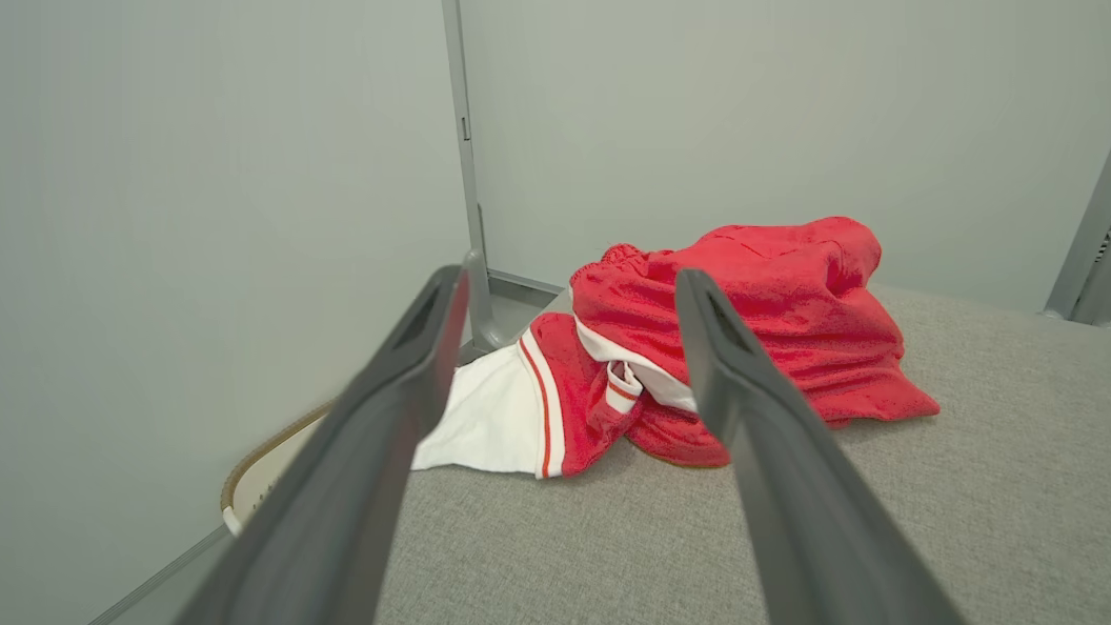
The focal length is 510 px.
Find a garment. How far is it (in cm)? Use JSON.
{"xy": [576, 387], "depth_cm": 36.4}
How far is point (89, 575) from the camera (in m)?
0.46
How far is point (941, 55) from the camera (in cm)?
62.2
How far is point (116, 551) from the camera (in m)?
0.48
